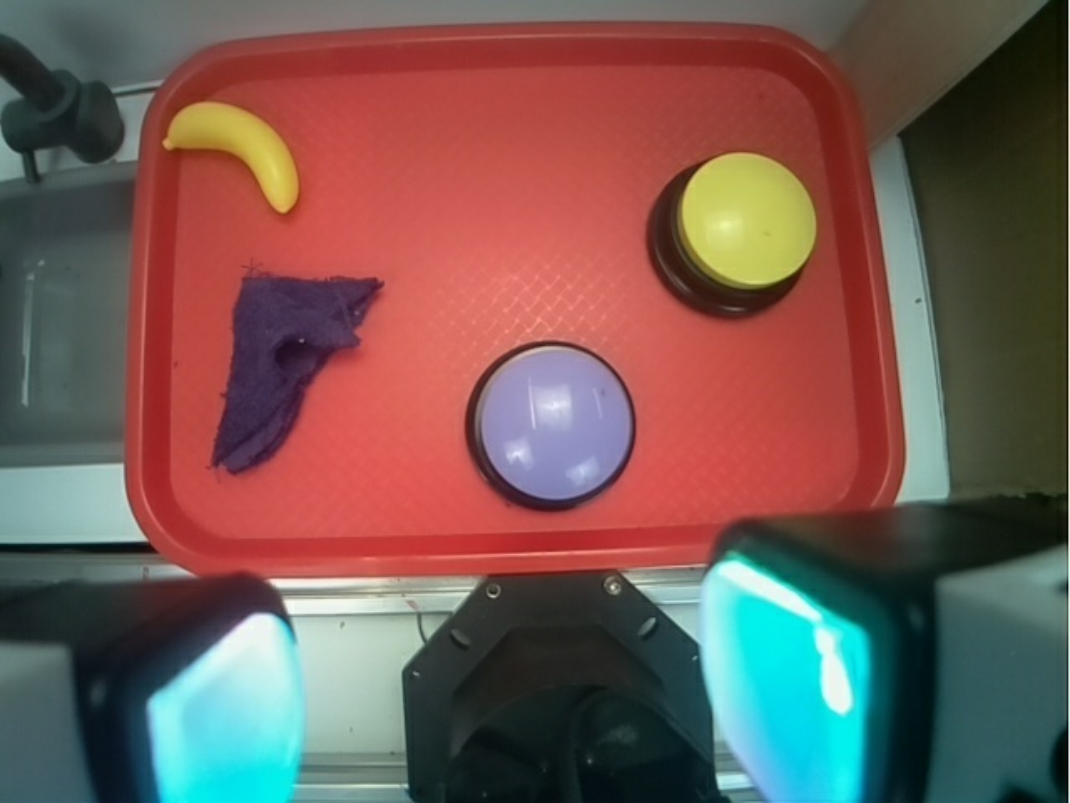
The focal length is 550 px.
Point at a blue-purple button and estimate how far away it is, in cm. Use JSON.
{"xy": [552, 424], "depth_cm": 26.3}
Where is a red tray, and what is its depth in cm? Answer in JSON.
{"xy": [502, 101], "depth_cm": 31.0}
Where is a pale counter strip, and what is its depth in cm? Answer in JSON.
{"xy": [353, 588], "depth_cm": 28.8}
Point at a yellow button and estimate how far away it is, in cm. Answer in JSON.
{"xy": [744, 221], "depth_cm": 26.9}
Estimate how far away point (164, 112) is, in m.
0.294
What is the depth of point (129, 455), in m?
0.274
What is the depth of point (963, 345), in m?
0.284
